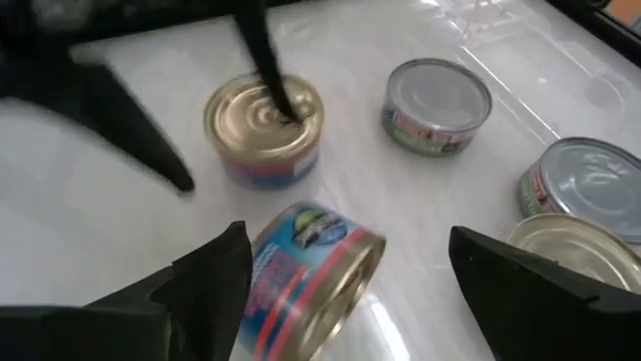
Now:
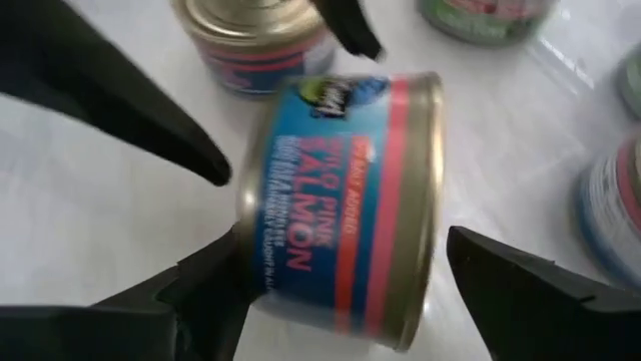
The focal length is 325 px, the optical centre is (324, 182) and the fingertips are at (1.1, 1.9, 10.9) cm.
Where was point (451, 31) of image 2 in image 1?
[404, 144]
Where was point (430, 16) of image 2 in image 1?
[390, 132]
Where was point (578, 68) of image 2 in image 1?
[491, 177]
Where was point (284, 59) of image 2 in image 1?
[280, 167]
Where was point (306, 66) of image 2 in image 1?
[295, 172]
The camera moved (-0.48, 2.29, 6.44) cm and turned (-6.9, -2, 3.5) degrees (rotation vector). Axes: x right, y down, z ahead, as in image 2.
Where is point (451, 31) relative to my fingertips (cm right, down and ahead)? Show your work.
Match in image 1: (404, 144)
Lens distortion: small
Without the rotation = (404, 144) rotated by (6.9, 2, -3.5) degrees = (414, 98)
Parallax in y = 98 − 31 = 67 px
Pixels from centre = 98 − 182 = -84 px
Depth = (focal length × move down − pixels from centre × move ahead) / parallax = (325 × 2.29 − (-84) × 6.44) / 67 = (744.25 − (-540.96)) / 67 = 1285.21 / 67 = 19.2 cm
Right of the camera = (x − centre x) × depth / focal length = (451 − 324) × 19.2 / 325 = 7.5 cm
Down from the camera = (y − centre y) × depth / focal length = (31 − 182) × 19.2 / 325 = -8.9 cm
Offset = (right, down, depth) − fingertips = (7.5, -8.9, 19.2) − (1.1, 1.9, 10.9) = (6.4, -10.8, 8.3) cm
Between the fingers? no
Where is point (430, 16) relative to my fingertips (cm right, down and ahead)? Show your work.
Match in image 1: (390, 132)
Lens distortion: small
Without the rotation = (390, 132) rotated by (6.9, 2, -3.5) degrees = (399, 86)
Parallax in y = 86 − 16 = 70 px
Pixels from centre = 86 − 182 = -96 px
Depth = (focal length × move down − pixels from centre × move ahead) / parallax = (325 × 2.29 − (-96) × 6.44) / 70 = (744.25 − (-618.24)) / 70 = 1362.49 / 70 = 19.5 cm
Right of the camera = (x − centre x) × depth / focal length = (430 − 324) × 19.5 / 325 = 6.4 cm
Down from the camera = (y − centre y) × depth / focal length = (16 − 182) × 19.5 / 325 = -10.0 cm
Offset = (right, down, depth) − fingertips = (6.4, -10.0, 19.5) − (1.1, 1.9, 10.9) = (5.3, -11.9, 8.6) cm
Between the fingers? no
